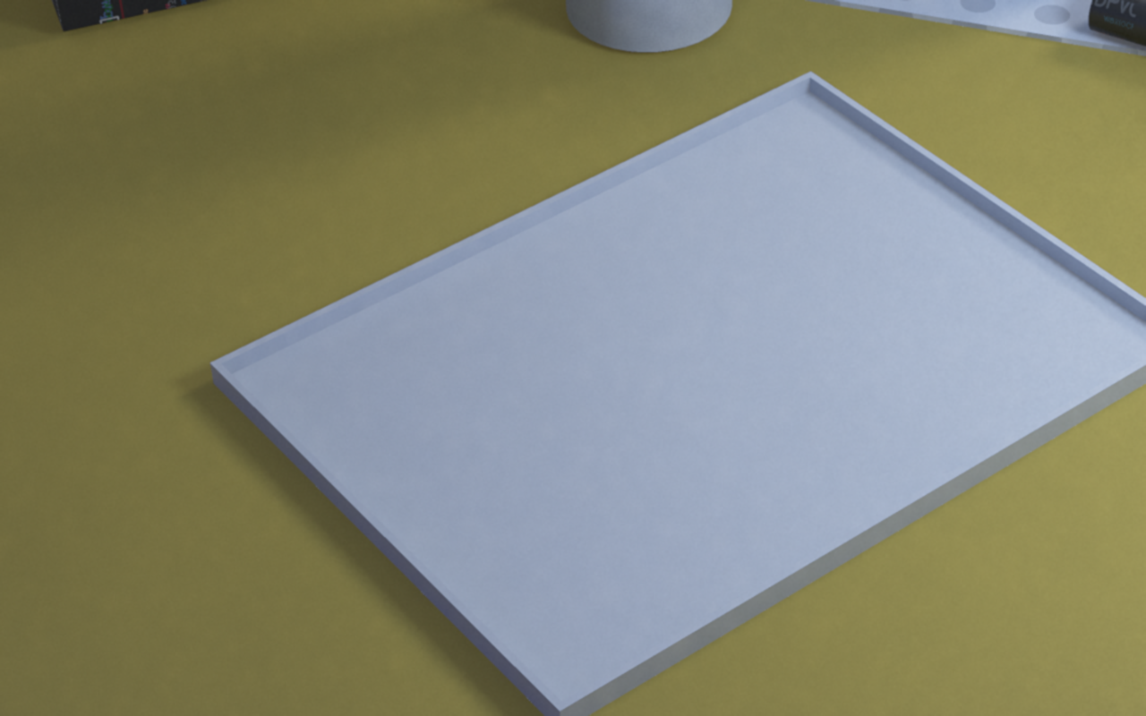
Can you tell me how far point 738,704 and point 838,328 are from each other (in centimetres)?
19.6

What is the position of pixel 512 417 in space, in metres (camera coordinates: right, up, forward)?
(-0.023, -0.023, 0.997)

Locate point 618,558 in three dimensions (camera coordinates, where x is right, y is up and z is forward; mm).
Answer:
(16, -71, 939)

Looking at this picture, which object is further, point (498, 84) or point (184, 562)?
point (498, 84)

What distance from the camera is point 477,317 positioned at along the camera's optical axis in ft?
3.419

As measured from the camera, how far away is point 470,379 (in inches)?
39.93

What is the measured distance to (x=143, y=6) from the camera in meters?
1.210

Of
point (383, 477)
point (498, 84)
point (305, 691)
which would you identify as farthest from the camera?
point (498, 84)

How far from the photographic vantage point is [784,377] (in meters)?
1.009

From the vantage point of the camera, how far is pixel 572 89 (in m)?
1.161

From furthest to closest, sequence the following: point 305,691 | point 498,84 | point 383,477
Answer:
point 498,84, point 383,477, point 305,691

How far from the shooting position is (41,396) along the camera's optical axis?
102.0 centimetres

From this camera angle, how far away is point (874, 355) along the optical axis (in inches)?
40.02

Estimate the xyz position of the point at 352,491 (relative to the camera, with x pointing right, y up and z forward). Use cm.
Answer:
(-8.1, -4.9, 97.0)

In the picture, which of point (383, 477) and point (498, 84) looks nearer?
point (383, 477)

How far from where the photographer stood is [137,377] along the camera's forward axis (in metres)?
1.027

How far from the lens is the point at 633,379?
1011 millimetres

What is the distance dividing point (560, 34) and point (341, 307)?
21.8 centimetres

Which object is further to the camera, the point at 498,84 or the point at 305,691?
the point at 498,84

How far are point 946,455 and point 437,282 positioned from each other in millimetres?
221

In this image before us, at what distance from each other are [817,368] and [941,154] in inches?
5.97

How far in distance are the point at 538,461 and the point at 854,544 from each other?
0.124 meters

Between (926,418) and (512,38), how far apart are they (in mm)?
309
